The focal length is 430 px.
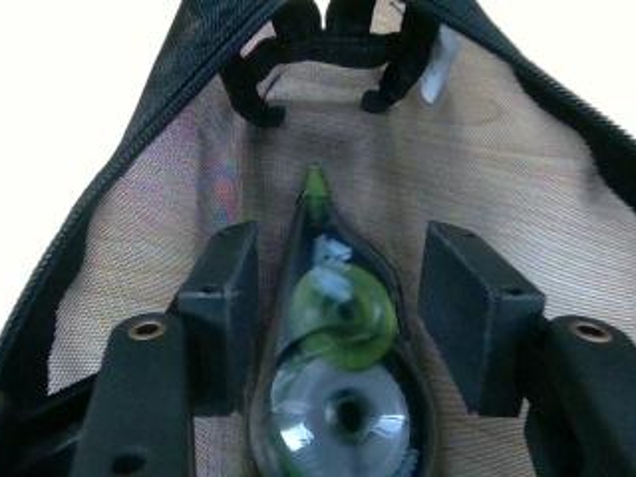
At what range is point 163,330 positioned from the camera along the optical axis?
0.220ft

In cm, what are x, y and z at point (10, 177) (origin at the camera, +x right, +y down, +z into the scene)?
(-11.3, -2.2, 15.2)

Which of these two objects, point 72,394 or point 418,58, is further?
point 418,58

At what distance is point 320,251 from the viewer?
0.365 feet

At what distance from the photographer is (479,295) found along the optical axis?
7.7 cm

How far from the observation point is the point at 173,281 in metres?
0.142

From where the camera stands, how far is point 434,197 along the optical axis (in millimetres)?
154

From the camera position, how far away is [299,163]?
156 millimetres

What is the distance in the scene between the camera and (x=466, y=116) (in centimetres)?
16.4

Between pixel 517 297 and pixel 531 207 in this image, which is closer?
pixel 517 297

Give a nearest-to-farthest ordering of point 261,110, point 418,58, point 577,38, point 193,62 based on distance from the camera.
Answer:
point 193,62 → point 418,58 → point 261,110 → point 577,38

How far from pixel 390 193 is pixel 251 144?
5.4 centimetres

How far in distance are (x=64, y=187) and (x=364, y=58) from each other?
0.114 m

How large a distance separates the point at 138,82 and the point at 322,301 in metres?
0.124

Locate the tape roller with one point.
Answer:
[338,366]

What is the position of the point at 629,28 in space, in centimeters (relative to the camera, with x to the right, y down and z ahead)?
(12.5, -8.4, 17.9)

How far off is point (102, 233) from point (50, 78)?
7.2cm

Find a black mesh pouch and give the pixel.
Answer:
(533,199)

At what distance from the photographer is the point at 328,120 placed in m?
0.162
